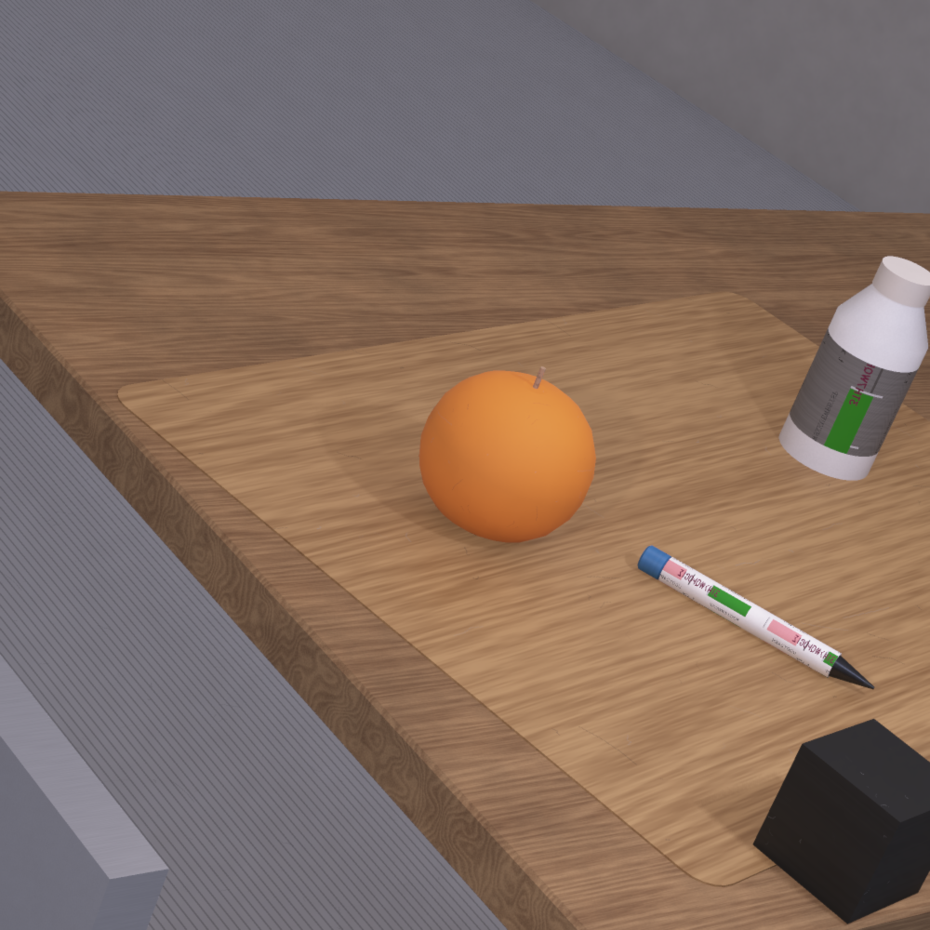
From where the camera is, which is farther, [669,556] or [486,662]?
[669,556]

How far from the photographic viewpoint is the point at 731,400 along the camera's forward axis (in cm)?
146.3

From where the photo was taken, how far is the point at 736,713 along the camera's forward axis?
1172 millimetres

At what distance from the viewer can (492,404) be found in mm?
1194

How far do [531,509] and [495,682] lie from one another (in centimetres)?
10.1

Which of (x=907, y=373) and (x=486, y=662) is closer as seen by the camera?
(x=486, y=662)

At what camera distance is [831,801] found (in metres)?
1.057

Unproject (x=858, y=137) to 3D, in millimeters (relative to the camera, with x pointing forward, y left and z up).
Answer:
(4005, -582, 484)

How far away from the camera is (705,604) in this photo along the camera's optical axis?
1.242 metres

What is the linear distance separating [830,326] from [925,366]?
0.215 meters

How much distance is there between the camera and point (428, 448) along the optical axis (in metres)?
1.208

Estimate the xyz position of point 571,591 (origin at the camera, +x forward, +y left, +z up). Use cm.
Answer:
(121.5, -4.8, -5.7)

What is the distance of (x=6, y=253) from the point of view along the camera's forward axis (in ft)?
4.316

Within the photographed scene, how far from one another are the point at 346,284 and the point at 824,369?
0.253 m

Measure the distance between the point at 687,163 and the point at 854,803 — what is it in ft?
9.668

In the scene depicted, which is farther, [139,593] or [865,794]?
[139,593]

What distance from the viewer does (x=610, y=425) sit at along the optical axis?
1.382 m
